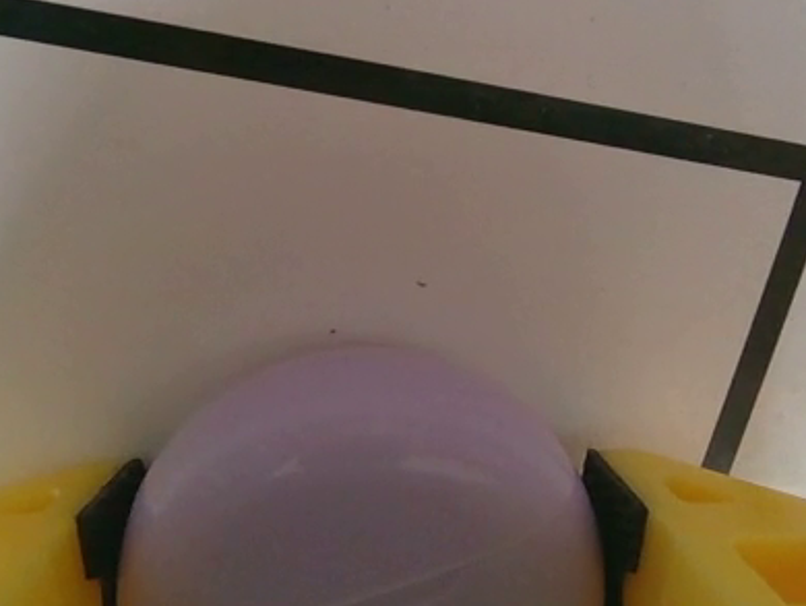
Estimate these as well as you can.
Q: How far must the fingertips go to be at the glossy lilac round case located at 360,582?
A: Approximately 1.7 centimetres
